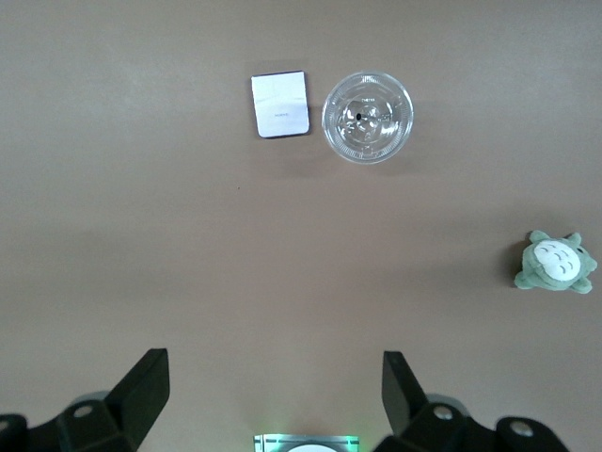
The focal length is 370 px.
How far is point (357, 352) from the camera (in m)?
0.627
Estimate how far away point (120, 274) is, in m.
0.607
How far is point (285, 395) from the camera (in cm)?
65.5
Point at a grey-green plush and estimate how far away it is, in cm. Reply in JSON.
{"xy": [555, 264], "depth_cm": 50.7}
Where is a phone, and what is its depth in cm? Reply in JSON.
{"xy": [280, 104], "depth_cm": 52.1}
